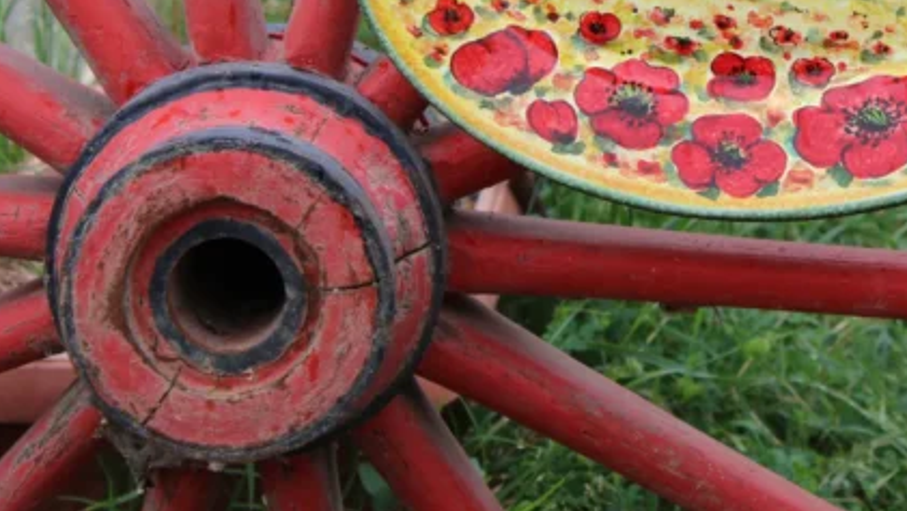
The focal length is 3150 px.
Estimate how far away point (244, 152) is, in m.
1.410
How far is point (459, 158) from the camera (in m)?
1.512
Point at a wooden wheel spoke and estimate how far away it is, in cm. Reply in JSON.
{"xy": [742, 272], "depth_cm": 150.6}
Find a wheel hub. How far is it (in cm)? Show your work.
Position in the image: (246, 264)
Endpoints: (104, 406), (380, 117)
Apparent size = √((380 - 104)² + (406 - 117)²) = 400 px
Physical size ≈ 18.2 cm
Depth = focal length · physical size / apparent size = 3150 · 18.2 / 400 = 143.3 cm
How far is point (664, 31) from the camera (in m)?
1.519
